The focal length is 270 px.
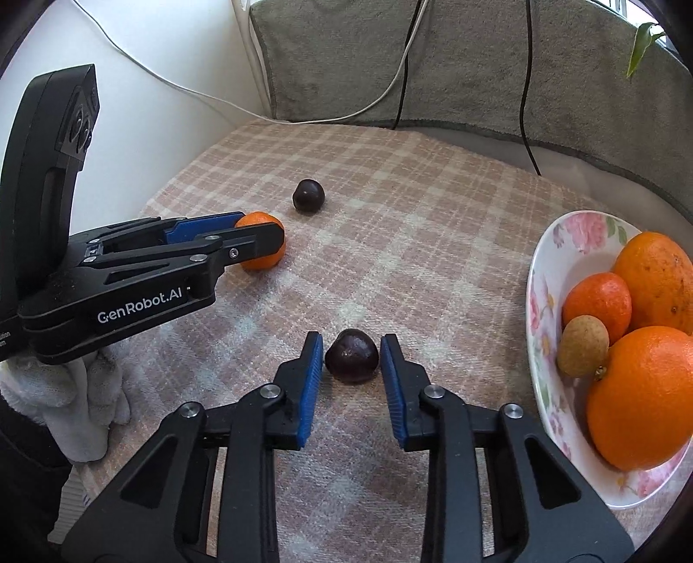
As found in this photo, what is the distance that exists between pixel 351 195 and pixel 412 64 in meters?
0.165

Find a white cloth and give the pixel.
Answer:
(87, 407)

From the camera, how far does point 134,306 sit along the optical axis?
0.216ft

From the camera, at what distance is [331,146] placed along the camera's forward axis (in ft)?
0.837

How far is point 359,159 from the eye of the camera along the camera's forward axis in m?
0.231

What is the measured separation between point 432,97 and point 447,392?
10.70 inches

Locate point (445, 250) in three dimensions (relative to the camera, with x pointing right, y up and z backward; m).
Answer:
(0.060, 0.015, -0.158)

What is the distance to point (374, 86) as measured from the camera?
24.9cm

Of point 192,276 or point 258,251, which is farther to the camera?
point 258,251

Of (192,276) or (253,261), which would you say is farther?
(253,261)

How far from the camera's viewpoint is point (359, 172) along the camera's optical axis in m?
0.218

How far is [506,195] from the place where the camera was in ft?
0.594

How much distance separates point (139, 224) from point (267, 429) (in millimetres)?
147

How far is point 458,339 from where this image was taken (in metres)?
0.124

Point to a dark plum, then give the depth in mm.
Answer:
[352,355], 111 mm

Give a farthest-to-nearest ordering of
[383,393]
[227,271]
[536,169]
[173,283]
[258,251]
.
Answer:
[536,169], [227,271], [258,251], [383,393], [173,283]

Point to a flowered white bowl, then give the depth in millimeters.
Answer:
(546, 303), 99 millimeters

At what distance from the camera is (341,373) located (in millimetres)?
113

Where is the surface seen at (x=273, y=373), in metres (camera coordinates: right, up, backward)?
(-0.038, -0.051, -0.125)

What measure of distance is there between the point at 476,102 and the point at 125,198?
1.351 ft
